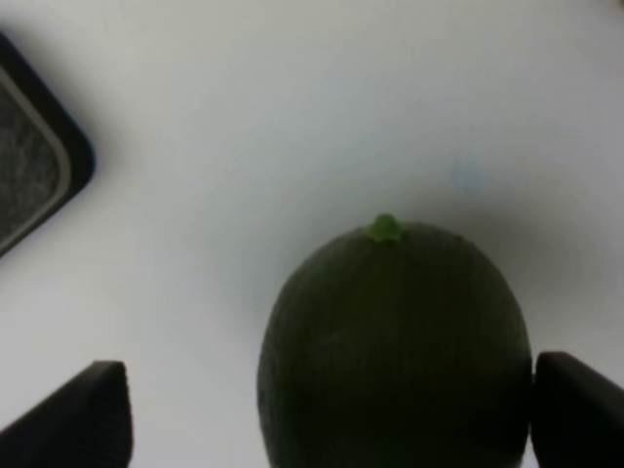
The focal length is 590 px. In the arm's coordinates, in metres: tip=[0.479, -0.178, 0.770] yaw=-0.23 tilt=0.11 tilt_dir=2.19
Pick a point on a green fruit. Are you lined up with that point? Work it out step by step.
Green fruit: pixel (395, 360)
Spot straight below the gripper: (334, 389)
Gap right in the picture ≈ 0.012 m
Gap up in the picture ≈ 0.015 m
Picture right, in the arm's axes = (cos(yaw), sin(yaw)) = (cos(-0.23), sin(-0.23)) = (0.974, -0.228)
Picture up, in the arm's axes = (-sin(yaw), cos(yaw)) = (0.228, 0.974)
Move = gap right · picture right + gap up · picture up = 0.012 · (0.974, -0.228) + 0.015 · (0.228, 0.974) = (0.015, 0.012) m
Target = tip + move = (0.479, -0.178) + (0.015, 0.012) = (0.494, -0.166) m
Length of the move = √(0.015² + 0.012²) = 0.019 m
Lined up (within 0.02 m)? 0.019 < 0.02, so yes
